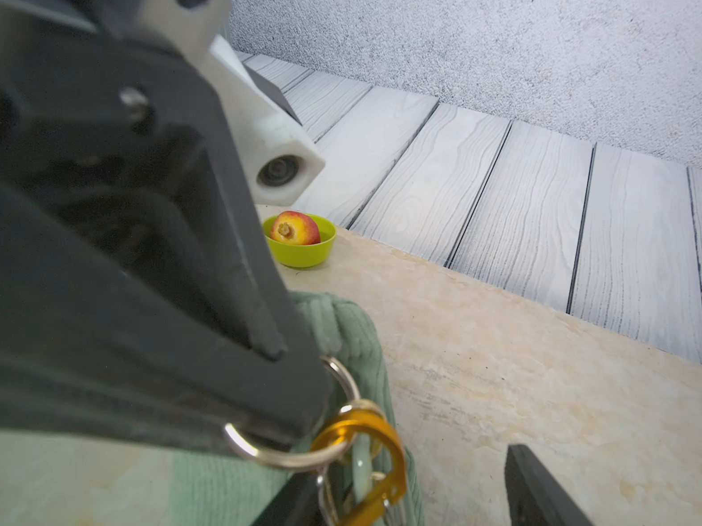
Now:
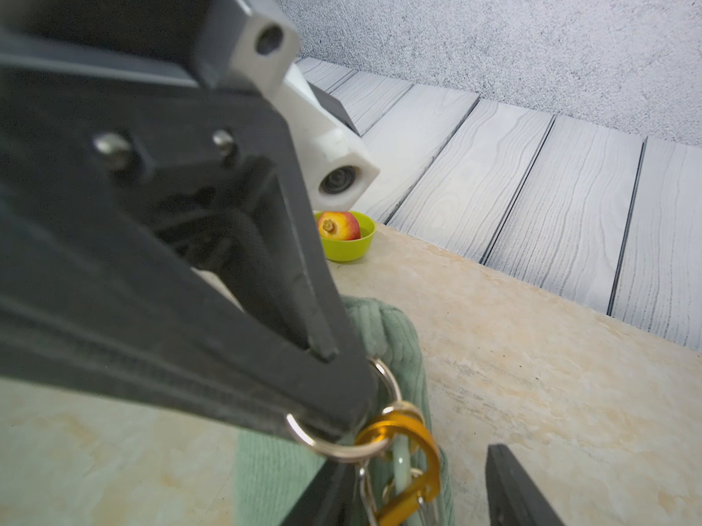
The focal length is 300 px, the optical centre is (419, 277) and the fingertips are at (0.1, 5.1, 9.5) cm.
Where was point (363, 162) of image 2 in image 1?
[306, 152]
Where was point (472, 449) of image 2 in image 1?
[440, 456]
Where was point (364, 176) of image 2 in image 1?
[308, 168]
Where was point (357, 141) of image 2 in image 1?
[299, 129]
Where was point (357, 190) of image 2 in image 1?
[301, 183]
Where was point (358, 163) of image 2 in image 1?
[301, 153]
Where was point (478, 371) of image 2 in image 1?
[445, 375]
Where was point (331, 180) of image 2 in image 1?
[271, 170]
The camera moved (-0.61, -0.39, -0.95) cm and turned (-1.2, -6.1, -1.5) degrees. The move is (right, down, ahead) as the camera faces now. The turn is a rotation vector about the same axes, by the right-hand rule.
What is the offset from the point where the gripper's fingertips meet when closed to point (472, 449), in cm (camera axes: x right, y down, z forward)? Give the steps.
Same point in image 1: (440, 456)
Lens distortion: small
With the camera's turn undone = (440, 456) rotated by (1.2, 6.1, 1.5) degrees = (467, 451)
Shift in x = 467 - 472 = -5 px, too small to triangulate
Depth: about 27.8 cm
Right of the camera: about 4.9 cm
Down from the camera: about 14.8 cm
Offset = (right, down, depth) - fingertips = (4.9, 14.8, 27.8) - (0.1, 5.1, 9.5) = (4.8, 9.7, 18.3) cm
Is that point where the fingertips would close? no
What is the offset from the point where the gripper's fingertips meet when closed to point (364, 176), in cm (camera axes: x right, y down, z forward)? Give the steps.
Same point in image 1: (308, 168)
Lens distortion: small
With the camera's turn undone = (308, 168) rotated by (1.2, 6.1, 1.5) degrees = (345, 162)
Shift in x = 345 - 364 = -19 px
Pixels from centre = 345 - 419 = -74 px
Depth = (focal length * move right - pixels from centre * move ahead) / shift = (300 * (-0.61) - (-74) * (-0.95)) / (-19) = (-183 - 70.3) / (-19) = -253.3 / (-19) = 13.3 cm
Right of the camera: about -2.5 cm
Down from the camera: about -4.2 cm
Offset = (right, down, depth) - fingertips = (-2.5, -4.2, 13.3) - (0.1, 5.1, 9.5) = (-2.6, -9.3, 3.8) cm
Is that point where the fingertips would close? no
